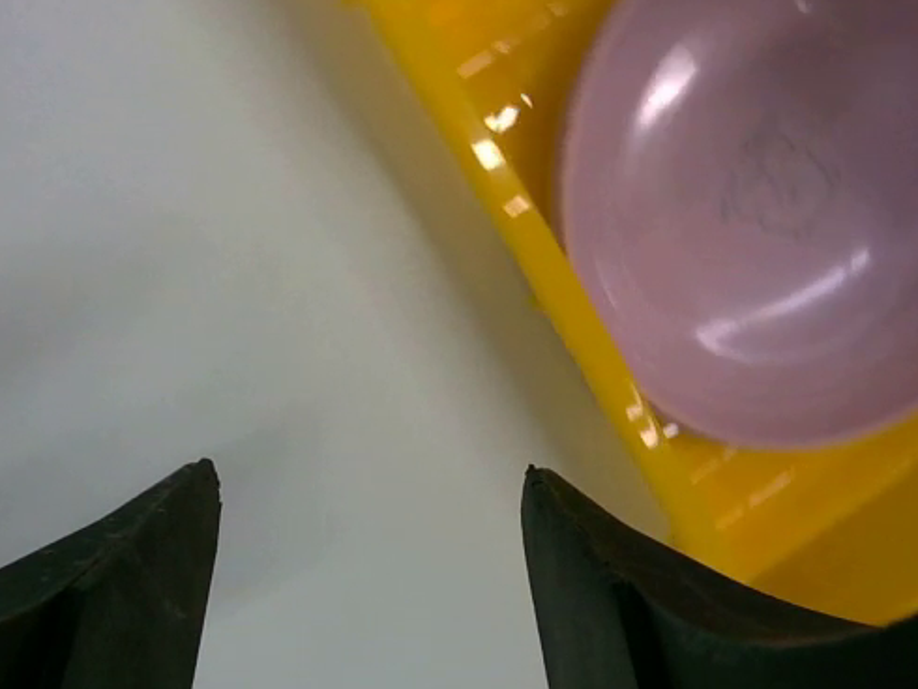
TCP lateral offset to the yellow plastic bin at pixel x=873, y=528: 21.3 centimetres right
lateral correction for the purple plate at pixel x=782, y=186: right
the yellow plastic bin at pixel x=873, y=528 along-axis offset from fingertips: 7.7 centimetres
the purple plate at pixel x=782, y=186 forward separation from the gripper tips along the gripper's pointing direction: 16.0 centimetres
